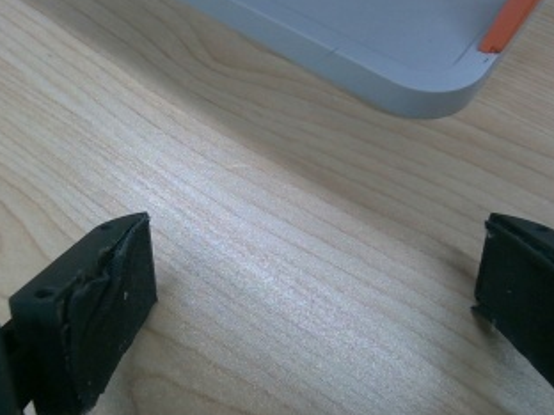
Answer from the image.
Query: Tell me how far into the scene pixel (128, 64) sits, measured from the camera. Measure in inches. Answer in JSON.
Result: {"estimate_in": 5.5}
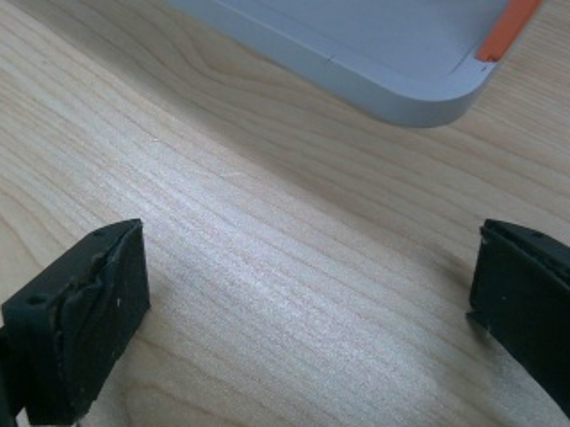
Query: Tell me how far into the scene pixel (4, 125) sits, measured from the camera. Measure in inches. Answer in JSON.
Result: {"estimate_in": 4.9}
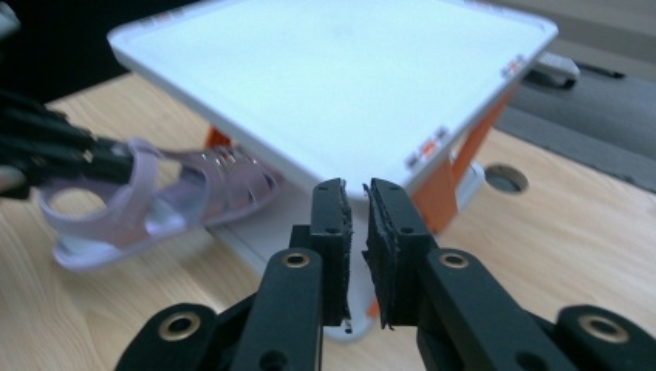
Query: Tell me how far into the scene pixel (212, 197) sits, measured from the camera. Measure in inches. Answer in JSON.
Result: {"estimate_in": 10.4}
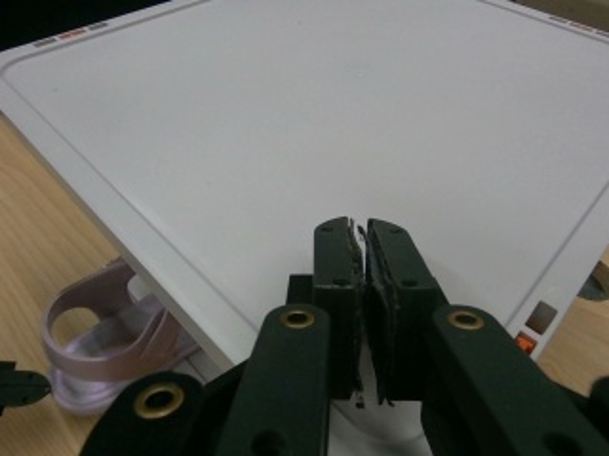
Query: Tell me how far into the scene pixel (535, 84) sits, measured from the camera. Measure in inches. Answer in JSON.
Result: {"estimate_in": 7.1}
